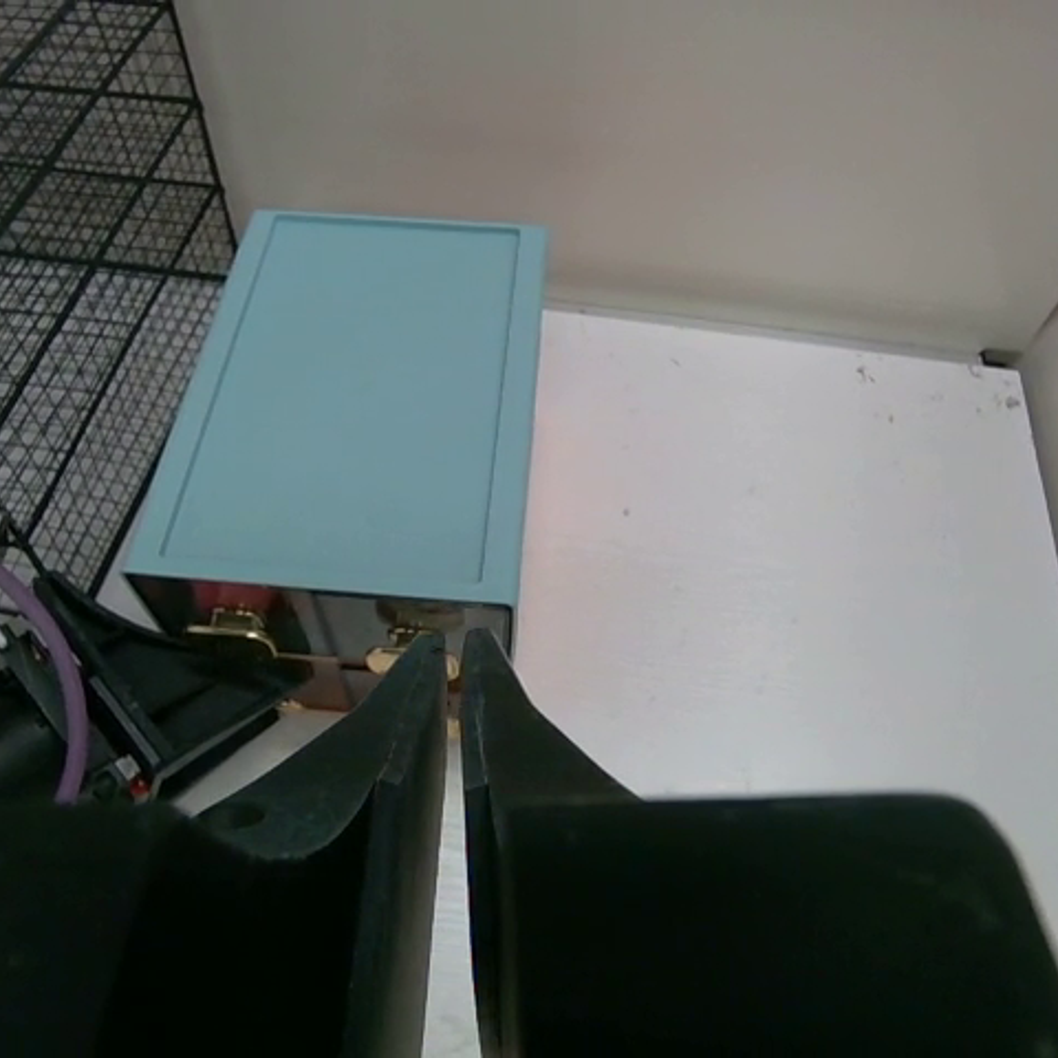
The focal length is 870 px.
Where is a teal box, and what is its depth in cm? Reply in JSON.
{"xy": [338, 497], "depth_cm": 37.3}
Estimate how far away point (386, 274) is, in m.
0.443
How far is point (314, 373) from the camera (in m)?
0.410
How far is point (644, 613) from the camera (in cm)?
50.6
